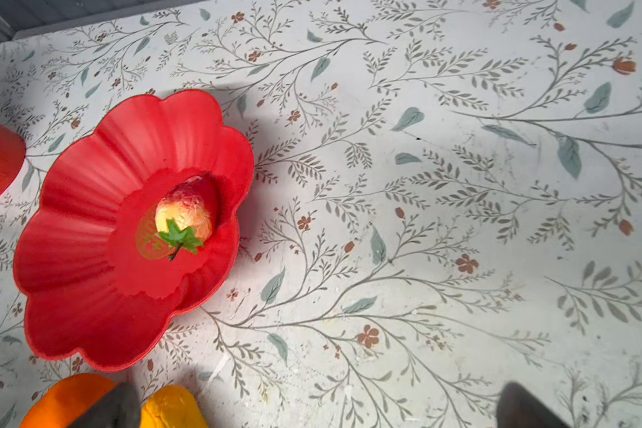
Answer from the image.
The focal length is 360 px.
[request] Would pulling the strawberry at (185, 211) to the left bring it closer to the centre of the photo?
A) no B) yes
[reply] A)
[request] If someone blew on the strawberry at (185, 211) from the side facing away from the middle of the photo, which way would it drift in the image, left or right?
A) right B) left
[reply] A)
